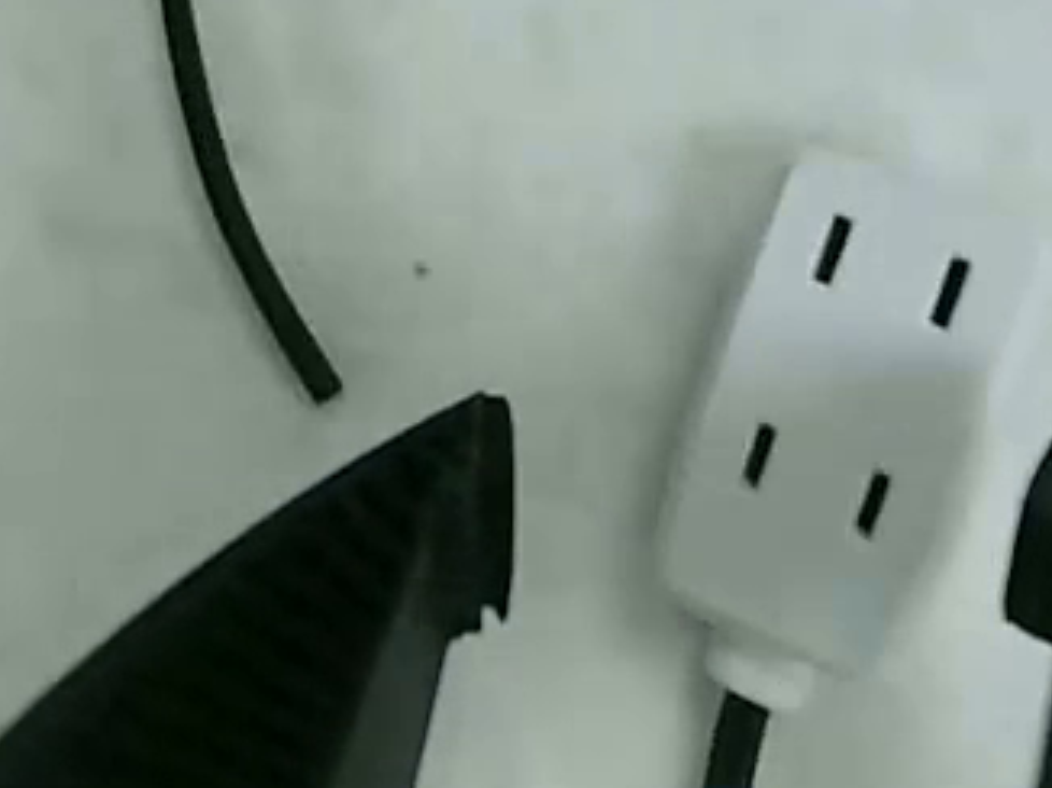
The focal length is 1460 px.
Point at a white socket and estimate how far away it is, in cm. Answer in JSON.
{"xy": [850, 431], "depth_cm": 14.4}
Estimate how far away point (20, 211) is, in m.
0.207
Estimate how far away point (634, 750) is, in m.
0.173
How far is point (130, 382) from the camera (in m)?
0.199
